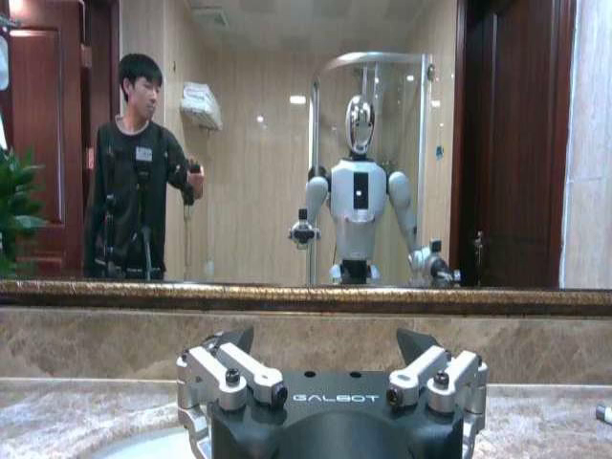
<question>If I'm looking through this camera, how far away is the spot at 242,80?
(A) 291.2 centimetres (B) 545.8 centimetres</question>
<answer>A</answer>
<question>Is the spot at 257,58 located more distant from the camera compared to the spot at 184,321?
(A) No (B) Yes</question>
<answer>B</answer>
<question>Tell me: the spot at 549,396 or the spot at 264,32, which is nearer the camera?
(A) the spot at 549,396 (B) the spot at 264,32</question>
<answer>A</answer>
